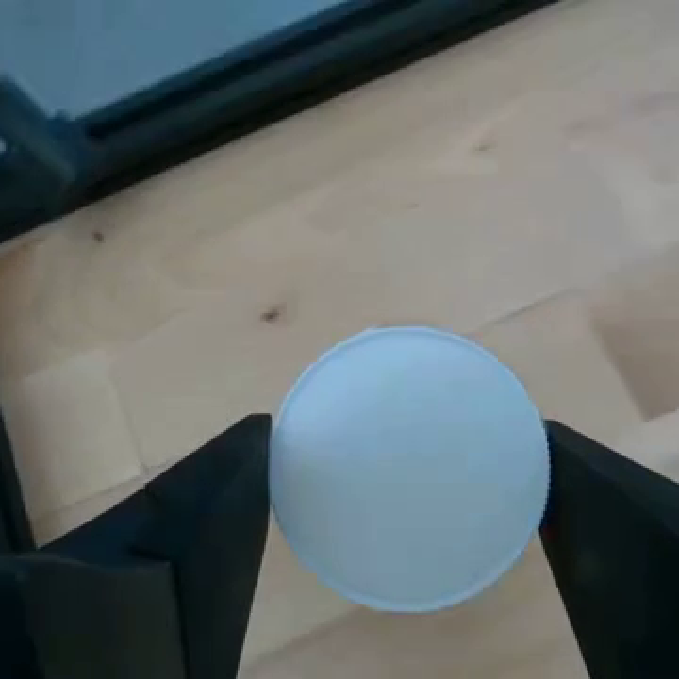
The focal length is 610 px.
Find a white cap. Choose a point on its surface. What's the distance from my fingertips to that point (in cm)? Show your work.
Where the fingertips would meet: at (409, 452), depth ≈ 11.0 cm
White cap: at (408, 434), depth ≈ 9.7 cm
Forward = object depth - fingertip depth = 9.7 - 11.0 = -1.3 cm
Right of the fingertips ≈ -0.1 cm
Down from the fingertips ≈ -0.5 cm
Distance = √(forward² + right² + down²) = √((-1.3)² + (-0.1)² + (-0.5)²) = 1.4 cm
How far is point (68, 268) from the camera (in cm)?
21.7
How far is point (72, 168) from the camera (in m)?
0.190
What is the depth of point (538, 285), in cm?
19.6
